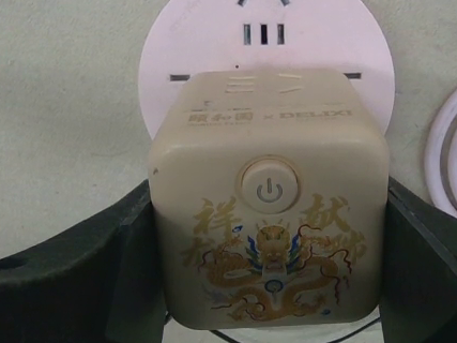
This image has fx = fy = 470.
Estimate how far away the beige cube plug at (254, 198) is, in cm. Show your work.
Physical span: about 5.5 cm
Edges: (153, 203), (386, 193)
Span in the image = sqrt((386 - 153)^2 + (203 - 193)^2) = 233 px
Distance = focal length * physical span / span in the image = 470 * 5.5 / 233 = 11.1 cm
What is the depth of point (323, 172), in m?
0.106
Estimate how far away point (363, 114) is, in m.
0.119
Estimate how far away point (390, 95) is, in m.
0.182
